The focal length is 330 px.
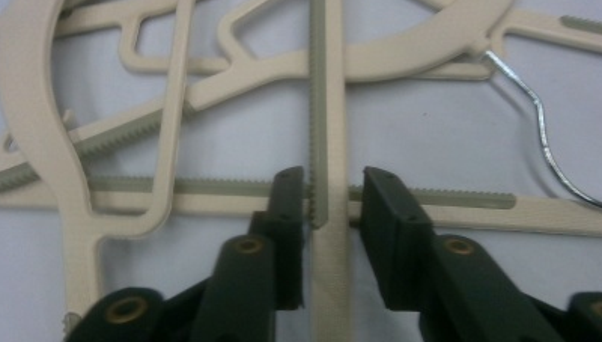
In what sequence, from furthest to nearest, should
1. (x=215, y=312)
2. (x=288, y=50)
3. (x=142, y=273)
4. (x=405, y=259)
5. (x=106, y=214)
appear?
1. (x=288, y=50)
2. (x=142, y=273)
3. (x=106, y=214)
4. (x=405, y=259)
5. (x=215, y=312)

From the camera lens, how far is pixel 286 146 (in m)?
0.125

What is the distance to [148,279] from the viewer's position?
0.113 meters

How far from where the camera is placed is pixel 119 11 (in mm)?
143

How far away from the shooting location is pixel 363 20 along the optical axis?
139 mm

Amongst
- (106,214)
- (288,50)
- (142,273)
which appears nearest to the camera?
(106,214)

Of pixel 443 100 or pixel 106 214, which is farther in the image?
pixel 443 100

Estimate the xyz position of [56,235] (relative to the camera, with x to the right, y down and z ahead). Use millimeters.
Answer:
(-89, 24, 119)

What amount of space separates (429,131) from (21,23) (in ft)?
0.483

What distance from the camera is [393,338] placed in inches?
4.14

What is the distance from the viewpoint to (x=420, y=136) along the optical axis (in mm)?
124

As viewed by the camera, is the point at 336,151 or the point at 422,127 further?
the point at 422,127

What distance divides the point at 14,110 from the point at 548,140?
180mm

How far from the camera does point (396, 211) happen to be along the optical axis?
0.236ft

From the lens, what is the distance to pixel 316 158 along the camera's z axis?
0.320 feet

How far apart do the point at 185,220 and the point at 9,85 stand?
6.7 cm

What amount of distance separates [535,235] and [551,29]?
86 millimetres

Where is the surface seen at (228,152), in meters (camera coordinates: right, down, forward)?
(-0.028, -0.007, 0.125)

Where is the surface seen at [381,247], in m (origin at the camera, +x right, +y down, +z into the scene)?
(0.019, 0.018, 0.077)

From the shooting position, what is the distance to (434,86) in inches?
5.09

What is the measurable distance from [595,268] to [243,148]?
0.129 m
